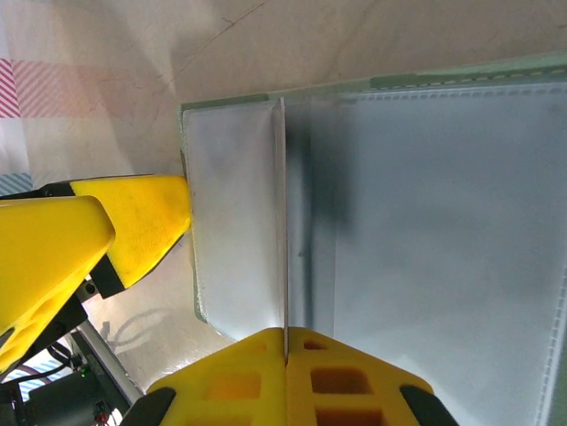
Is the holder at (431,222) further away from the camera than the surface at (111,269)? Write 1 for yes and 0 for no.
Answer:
0
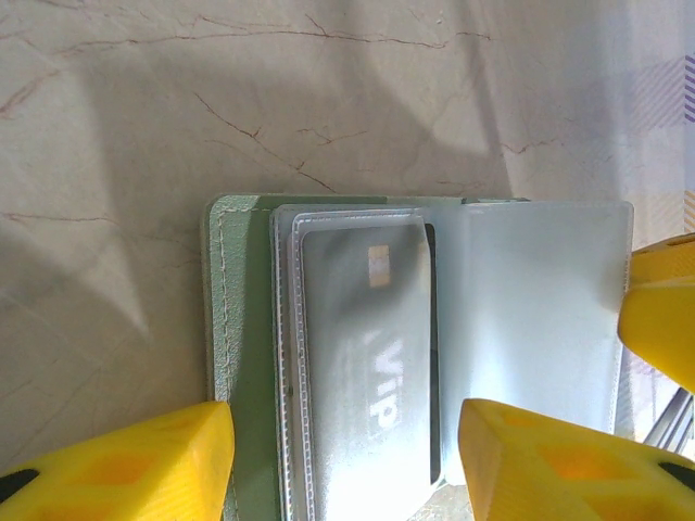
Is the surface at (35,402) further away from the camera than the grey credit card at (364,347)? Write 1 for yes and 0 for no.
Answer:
0
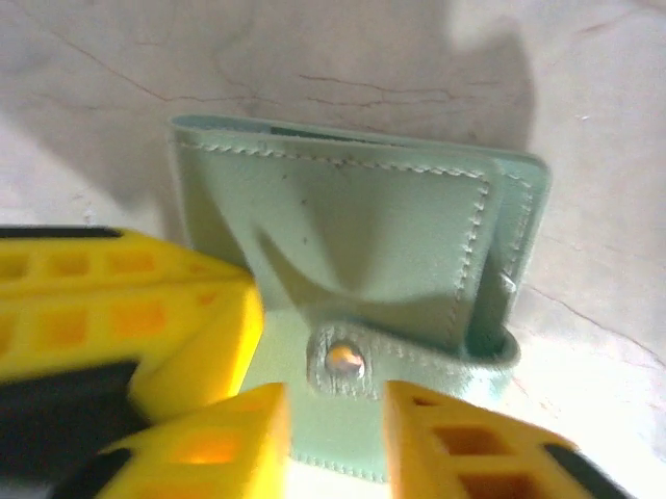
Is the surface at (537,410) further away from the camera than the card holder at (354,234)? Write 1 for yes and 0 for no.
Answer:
1
